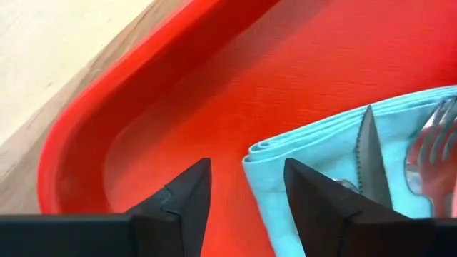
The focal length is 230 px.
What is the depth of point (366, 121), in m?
0.122
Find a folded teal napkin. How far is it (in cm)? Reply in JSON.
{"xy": [313, 149], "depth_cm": 12.4}
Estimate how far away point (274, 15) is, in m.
0.122
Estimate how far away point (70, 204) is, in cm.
12.2
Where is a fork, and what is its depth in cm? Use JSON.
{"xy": [428, 143], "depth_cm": 12.6}
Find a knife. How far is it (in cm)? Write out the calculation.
Pixel: (368, 154)
Edges: (357, 161), (382, 156)
Size in pixels = sqrt((382 - 357)^2 + (161 - 156)^2) = 25 px
True size ≈ 1.4 cm
Distance = focal length * true size / size in pixels = 230 * 1.4 / 25 = 12.9 cm
